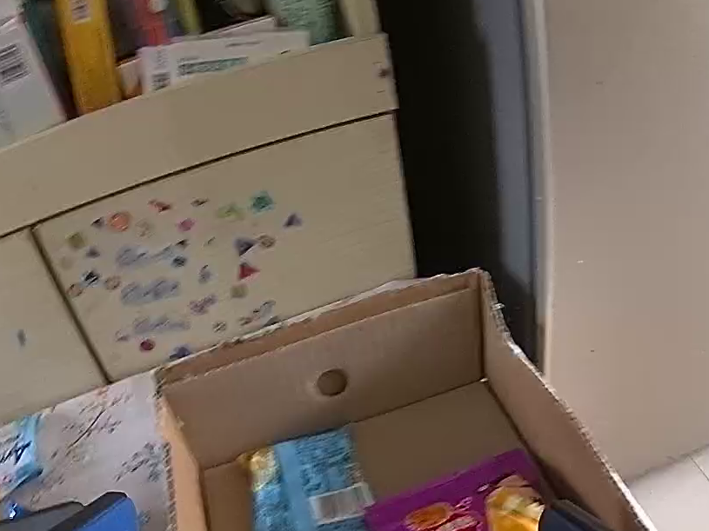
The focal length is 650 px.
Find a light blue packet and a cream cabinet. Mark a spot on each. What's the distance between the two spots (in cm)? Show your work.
Light blue packet: pixel (311, 486), depth ≈ 34.6 cm
Cream cabinet: pixel (97, 247), depth ≈ 43.6 cm
Gap in the image plane ≈ 21.5 cm
Depth gap = 43.6 - 34.6 = 9.0 cm
Straight-line distance = √(gap in the image plane² + depth gap²) = √(21.5² + 9.0²) = 23.3 cm
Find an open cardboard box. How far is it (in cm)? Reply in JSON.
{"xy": [498, 351], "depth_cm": 36.9}
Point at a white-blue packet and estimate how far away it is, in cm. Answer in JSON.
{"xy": [6, 464], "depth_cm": 42.8}
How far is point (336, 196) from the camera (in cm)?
46.7
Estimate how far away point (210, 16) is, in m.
0.439
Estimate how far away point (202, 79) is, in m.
0.391
